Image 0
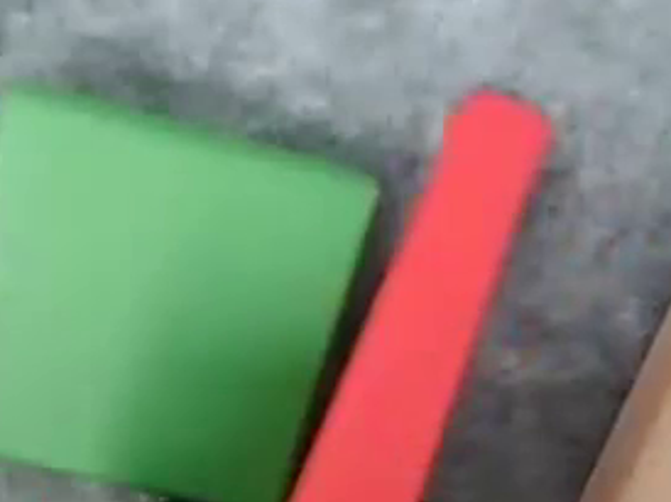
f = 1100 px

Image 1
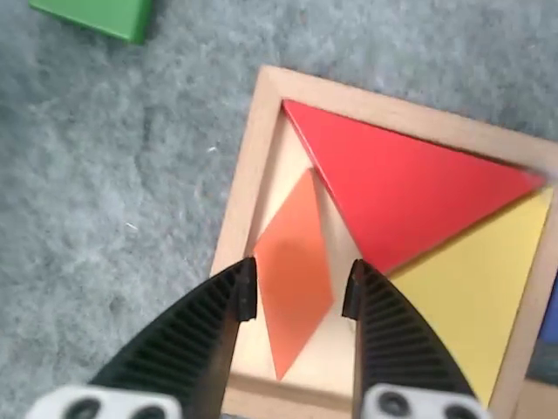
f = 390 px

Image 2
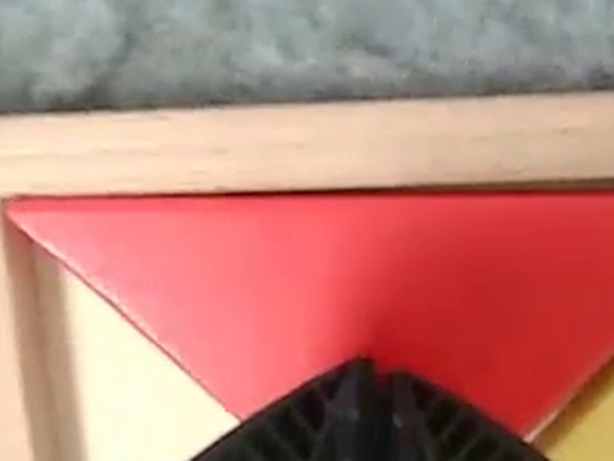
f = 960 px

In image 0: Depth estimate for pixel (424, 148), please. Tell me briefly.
Somewhere near 4.2 inches.
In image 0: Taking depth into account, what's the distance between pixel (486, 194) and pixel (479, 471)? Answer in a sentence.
That's roughly 1.2 inches.
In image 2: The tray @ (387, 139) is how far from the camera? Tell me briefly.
4.7 inches from the camera.
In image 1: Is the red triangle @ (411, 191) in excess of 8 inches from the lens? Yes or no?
no
